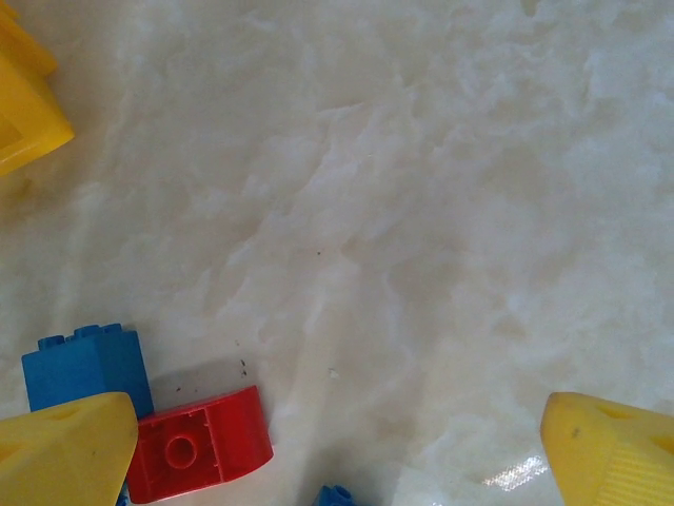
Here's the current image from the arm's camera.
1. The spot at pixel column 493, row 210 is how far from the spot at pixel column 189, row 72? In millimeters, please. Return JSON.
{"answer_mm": 166}
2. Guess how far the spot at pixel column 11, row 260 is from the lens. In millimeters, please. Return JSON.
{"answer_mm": 203}
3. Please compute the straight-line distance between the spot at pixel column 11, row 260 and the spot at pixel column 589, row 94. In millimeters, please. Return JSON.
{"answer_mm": 293}
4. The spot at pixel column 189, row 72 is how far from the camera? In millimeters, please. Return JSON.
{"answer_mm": 209}
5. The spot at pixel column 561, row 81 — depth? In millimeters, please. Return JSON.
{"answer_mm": 197}
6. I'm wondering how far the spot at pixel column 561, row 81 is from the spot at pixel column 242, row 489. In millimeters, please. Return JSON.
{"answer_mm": 242}
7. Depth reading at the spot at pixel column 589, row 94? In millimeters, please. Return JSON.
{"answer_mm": 196}
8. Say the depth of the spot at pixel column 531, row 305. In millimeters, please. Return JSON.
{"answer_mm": 186}
